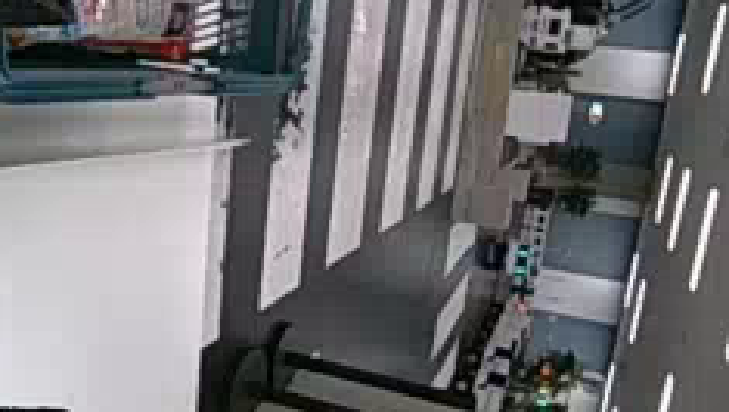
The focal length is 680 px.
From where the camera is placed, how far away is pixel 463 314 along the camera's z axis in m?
8.931

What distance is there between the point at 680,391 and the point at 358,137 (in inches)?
236.98

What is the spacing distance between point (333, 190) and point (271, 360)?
2.976ft

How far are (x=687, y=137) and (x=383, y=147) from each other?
27.961ft

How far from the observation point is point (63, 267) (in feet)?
1.711

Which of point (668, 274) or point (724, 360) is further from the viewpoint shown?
point (668, 274)

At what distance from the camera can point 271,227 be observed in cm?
273.6

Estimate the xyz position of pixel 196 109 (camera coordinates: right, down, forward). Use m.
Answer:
(-0.166, -0.095, 0.657)

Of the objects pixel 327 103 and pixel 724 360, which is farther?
pixel 724 360

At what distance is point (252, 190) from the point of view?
251.6 centimetres

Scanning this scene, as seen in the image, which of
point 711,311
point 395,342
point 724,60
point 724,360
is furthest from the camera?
point 724,60

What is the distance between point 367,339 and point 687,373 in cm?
483.9

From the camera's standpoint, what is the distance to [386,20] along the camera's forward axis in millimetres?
3685

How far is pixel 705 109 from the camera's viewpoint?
9862 mm

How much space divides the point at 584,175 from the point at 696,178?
5.158 meters

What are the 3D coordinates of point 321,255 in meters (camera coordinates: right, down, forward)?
(-0.223, 0.249, 3.364)

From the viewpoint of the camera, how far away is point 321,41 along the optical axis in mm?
2888

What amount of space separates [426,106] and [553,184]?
1058.9 cm

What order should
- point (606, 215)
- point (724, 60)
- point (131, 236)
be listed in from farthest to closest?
point (606, 215)
point (724, 60)
point (131, 236)

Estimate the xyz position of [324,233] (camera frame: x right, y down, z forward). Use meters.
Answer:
(-0.207, 0.140, 3.343)

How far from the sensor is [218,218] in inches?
90.22

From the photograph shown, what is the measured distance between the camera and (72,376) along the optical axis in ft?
1.805

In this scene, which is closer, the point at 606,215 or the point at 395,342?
the point at 395,342
